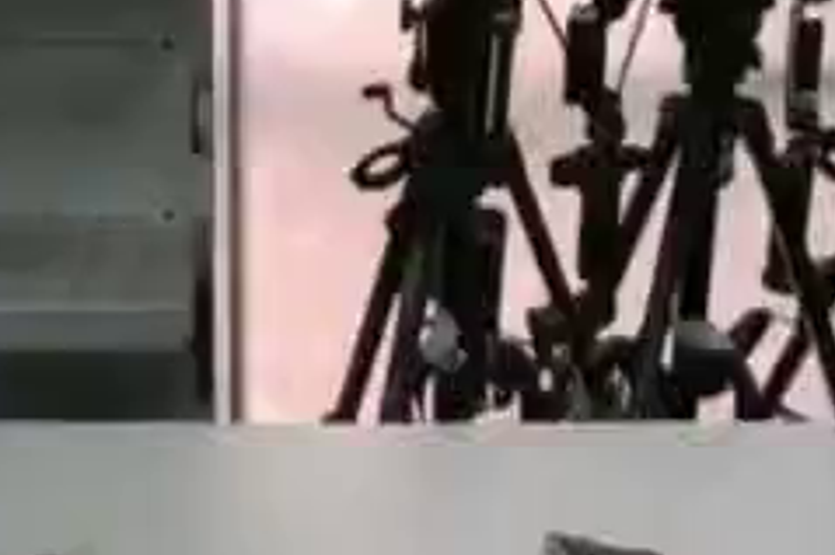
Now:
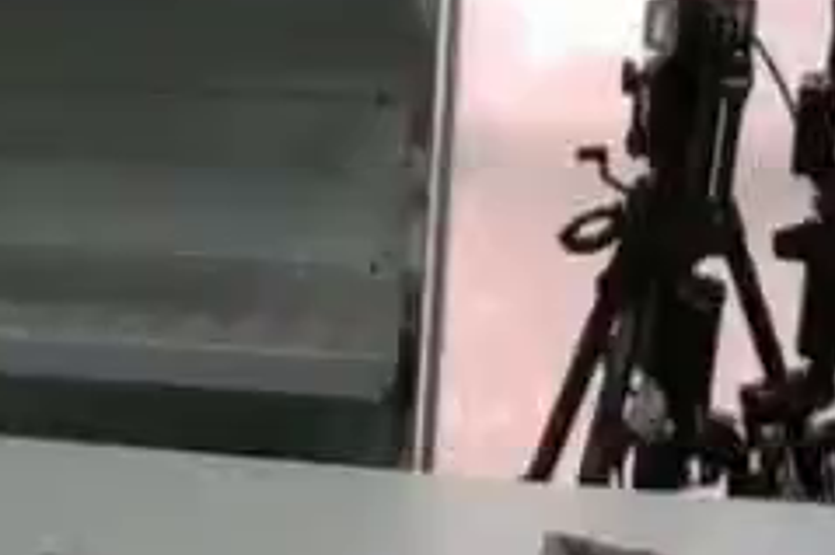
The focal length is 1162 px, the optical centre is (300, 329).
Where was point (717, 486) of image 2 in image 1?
[511, 409]
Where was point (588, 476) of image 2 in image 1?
[390, 412]
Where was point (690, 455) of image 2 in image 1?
[484, 381]
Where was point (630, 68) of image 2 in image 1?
[408, 5]
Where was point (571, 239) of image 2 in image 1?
[361, 176]
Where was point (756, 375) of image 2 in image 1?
[541, 299]
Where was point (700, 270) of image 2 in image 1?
[483, 201]
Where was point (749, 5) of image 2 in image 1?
out of view
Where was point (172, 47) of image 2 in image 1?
out of view
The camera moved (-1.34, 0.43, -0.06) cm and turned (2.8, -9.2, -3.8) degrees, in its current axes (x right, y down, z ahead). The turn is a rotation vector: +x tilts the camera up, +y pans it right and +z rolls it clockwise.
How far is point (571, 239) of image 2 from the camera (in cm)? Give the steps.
Match in image 1: (361, 176)
Lens distortion: small
With the camera's turn undone = (361, 176) rotated by (-2.8, 9.2, 3.8) degrees = (559, 241)
Disparity in x = 559 - 571 = -12 px
Pixels from centre = 559 - 300 = 259 px
Depth = (focal length * move right - pixels from centre * move ahead) / disparity = (1162 * (-1.34) - 259 * (-0.06)) / (-12) = (-1557.08 - (-15.54)) / (-12) = -1541.54 / (-12) = 128.5 cm
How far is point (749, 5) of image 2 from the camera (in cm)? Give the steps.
Match in image 1: out of view, so can't triangulate
Depth by eye ≈ 95.5 cm
